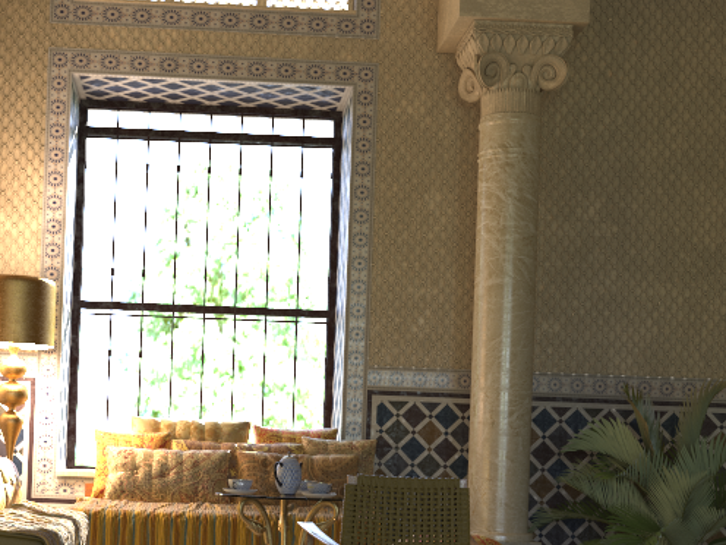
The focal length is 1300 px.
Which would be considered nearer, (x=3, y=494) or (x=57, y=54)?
(x=3, y=494)

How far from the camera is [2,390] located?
11611mm

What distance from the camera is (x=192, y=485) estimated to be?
11.8 m

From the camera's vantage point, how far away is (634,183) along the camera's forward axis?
13586mm

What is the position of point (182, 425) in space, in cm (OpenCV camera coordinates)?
(-175, 148, 1244)

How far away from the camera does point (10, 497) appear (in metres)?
9.68

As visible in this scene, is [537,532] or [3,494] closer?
[3,494]

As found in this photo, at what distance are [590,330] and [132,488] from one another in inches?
192

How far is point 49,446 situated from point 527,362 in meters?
4.70

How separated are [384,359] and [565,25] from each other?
11.7ft

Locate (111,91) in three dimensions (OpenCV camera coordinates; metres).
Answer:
(-2.62, -1.87, 13.64)

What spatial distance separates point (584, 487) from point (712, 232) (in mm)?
3373

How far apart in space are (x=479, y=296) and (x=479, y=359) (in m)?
0.60

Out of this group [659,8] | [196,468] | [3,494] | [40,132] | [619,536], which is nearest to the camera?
[3,494]

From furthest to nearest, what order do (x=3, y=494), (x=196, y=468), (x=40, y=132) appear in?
1. (x=40, y=132)
2. (x=196, y=468)
3. (x=3, y=494)

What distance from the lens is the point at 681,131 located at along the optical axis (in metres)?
13.7

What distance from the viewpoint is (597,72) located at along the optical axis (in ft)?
44.9

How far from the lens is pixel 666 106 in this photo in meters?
13.7

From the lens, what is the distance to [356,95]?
13.3 meters

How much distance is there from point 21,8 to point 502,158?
4.97 metres

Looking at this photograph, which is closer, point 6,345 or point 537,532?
point 6,345

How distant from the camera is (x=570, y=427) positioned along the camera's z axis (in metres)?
13.2

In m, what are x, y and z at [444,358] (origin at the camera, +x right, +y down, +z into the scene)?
(0.81, 0.86, 13.10)
